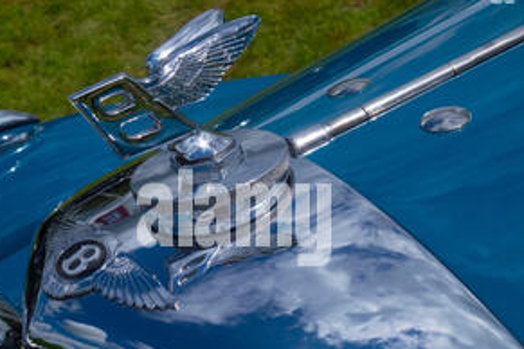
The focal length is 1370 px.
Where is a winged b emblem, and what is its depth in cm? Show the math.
Pixel: (99, 268)
Opposite edges: (47, 245), (173, 303)
Size in pixels = sqrt((173 - 47)^2 + (303 - 245)^2) = 139 px
Physical size ≈ 9.2 cm
Distance = focal length * physical size / size in pixels = 1370 * 9.2 / 139 = 90.7 cm
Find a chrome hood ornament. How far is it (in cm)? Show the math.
Pixel: (166, 83)
Opposite edges: (99, 134), (256, 17)
Size in pixels = sqrt((256 - 99)^2 + (134 - 17)^2) = 196 px
Physical size ≈ 14.2 cm
Distance = focal length * physical size / size in pixels = 1370 * 14.2 / 196 = 99.3 cm
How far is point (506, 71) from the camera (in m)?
0.998
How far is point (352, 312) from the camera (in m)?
0.829
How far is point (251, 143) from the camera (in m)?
0.960
